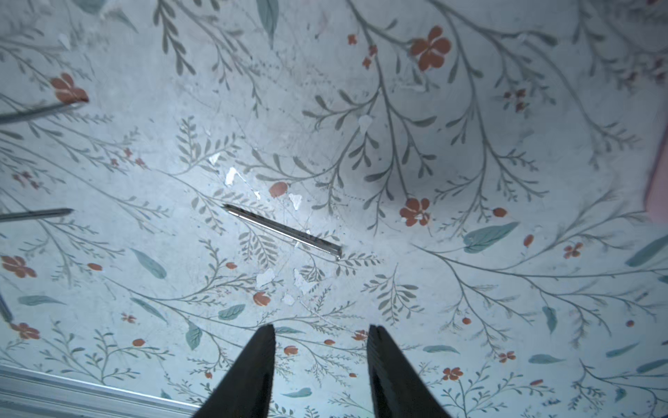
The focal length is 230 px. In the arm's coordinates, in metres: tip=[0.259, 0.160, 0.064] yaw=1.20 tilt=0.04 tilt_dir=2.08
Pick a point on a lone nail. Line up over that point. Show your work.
Lone nail: at (281, 230)
Spot straight below the gripper: (323, 249)
Offset right in the picture ≈ -0.025 m
Offset up in the picture ≈ 0.014 m
Picture right, in the arm's axes = (cos(yaw), sin(yaw)) = (cos(1.20), sin(1.20)) = (0.362, 0.932)
Picture up, in the arm's axes = (-sin(yaw), cos(yaw)) = (-0.932, 0.362)
Move = offset right × picture right + offset up × picture up = -0.025 × (0.362, 0.932) + 0.014 × (-0.932, 0.362) = (-0.022, -0.018) m
Target = tip + move = (0.259, 0.160) + (-0.022, -0.018) = (0.237, 0.142) m
Length of the move = √((-0.022)² + (-0.018)²) = 0.028 m
Already lined up (within 0.02 m)? 0.028 ≥ 0.02, so no
